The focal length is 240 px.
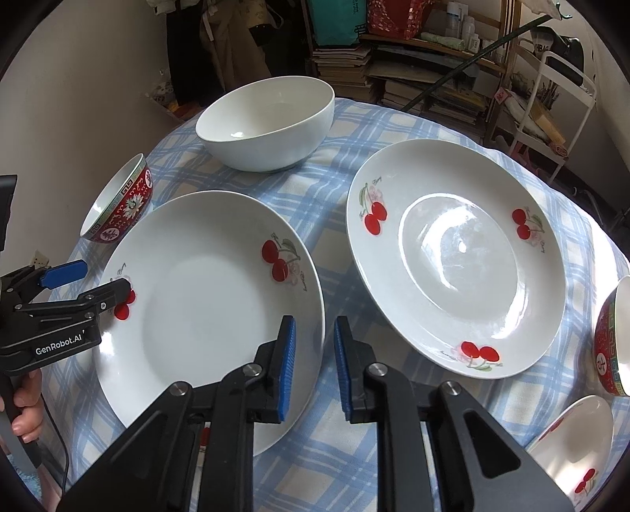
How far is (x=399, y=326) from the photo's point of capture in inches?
4.33

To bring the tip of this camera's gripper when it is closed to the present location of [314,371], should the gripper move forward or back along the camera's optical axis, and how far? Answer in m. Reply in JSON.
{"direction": "back", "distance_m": 0.019}

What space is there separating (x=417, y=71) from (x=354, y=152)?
741 mm

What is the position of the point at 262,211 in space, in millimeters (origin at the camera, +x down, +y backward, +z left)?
(-32, -153, 34)

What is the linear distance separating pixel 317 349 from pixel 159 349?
0.126 meters

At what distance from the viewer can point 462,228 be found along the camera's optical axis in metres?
0.163

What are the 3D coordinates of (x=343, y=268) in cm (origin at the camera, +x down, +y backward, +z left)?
(0.4, -15.8, -1.9)

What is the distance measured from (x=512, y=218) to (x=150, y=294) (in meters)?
0.322

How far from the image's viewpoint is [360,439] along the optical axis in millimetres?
111

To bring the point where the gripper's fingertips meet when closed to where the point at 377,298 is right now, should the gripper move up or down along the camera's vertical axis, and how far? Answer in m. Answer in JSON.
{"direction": "up", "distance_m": 0.018}

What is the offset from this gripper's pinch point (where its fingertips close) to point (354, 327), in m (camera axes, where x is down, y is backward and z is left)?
(0.003, -0.009, -0.023)

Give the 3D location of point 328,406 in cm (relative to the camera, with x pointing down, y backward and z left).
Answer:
(8.3, -12.2, -0.8)

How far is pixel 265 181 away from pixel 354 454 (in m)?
0.226

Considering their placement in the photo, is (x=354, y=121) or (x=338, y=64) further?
(x=338, y=64)

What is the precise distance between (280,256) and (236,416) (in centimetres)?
10.9

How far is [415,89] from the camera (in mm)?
623

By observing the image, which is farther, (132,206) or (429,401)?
(132,206)

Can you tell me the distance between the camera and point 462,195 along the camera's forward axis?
17.7 cm

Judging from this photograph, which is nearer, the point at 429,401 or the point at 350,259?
the point at 429,401

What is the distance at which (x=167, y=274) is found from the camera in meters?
0.174

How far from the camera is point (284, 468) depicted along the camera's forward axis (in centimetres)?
10.7

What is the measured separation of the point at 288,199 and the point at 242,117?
5.26 inches

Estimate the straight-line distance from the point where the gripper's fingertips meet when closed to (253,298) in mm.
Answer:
53

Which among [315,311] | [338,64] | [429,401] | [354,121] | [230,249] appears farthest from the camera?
[338,64]

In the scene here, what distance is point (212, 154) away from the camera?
0.194 metres

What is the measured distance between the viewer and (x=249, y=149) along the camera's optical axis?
17.4 centimetres

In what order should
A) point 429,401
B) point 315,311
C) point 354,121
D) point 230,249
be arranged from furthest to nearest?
point 354,121 > point 230,249 > point 315,311 > point 429,401
